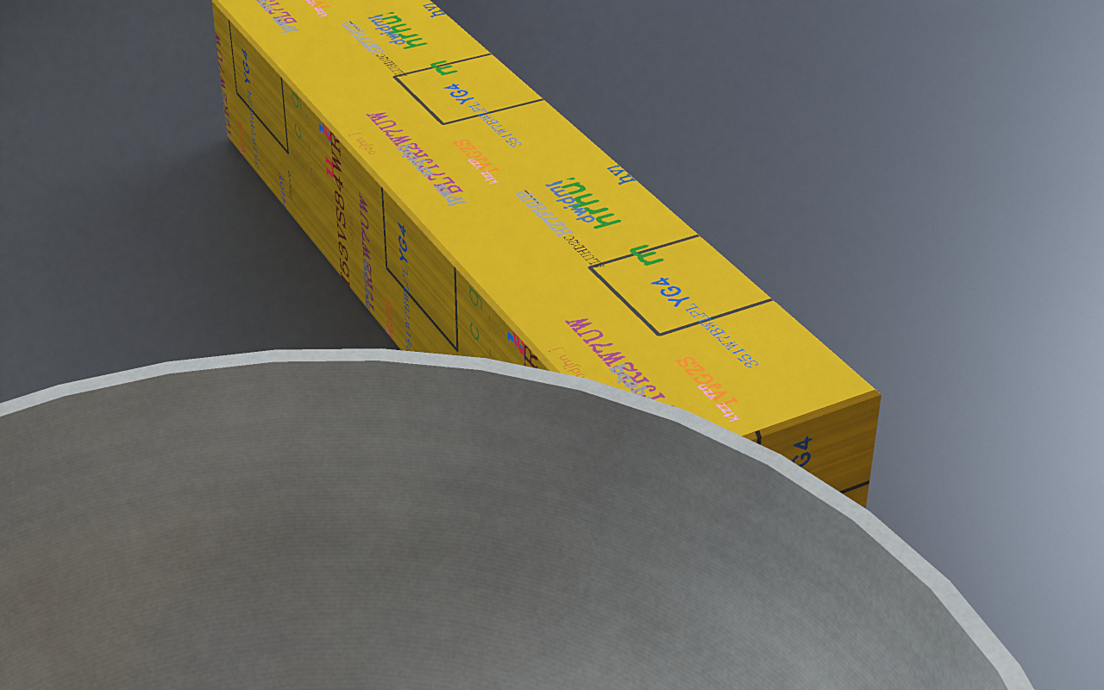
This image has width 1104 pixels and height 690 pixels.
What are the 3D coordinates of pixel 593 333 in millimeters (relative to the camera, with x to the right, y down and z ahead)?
(7, -2, 309)

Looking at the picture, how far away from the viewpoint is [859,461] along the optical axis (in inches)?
11.92

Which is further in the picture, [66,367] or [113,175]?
[113,175]

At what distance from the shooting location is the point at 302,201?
0.399 meters

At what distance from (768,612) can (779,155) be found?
20.5cm

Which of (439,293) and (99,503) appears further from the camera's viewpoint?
(439,293)

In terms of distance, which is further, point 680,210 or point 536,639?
point 680,210

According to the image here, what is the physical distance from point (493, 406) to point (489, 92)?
13.3 cm

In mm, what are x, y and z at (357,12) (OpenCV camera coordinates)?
(-44, -76, 413)

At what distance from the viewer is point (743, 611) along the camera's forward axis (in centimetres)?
25.1

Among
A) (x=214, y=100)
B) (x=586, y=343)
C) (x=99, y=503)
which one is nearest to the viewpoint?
(x=99, y=503)

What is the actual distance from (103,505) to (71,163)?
0.186m

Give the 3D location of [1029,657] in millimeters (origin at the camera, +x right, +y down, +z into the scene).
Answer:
(79, 52, 298)

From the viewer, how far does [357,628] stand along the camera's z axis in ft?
0.890

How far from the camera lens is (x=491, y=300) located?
317 mm

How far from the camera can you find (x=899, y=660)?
0.232 m

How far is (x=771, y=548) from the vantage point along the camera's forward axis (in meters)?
0.247

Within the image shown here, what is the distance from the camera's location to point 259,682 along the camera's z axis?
0.882ft

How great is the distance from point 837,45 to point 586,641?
10.32 inches

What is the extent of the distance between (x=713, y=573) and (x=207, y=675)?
7.7cm

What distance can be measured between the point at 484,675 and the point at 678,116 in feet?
0.707

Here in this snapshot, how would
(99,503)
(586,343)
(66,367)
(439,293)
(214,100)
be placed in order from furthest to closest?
(214,100) > (66,367) > (439,293) > (586,343) > (99,503)

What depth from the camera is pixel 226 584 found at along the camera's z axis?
270mm
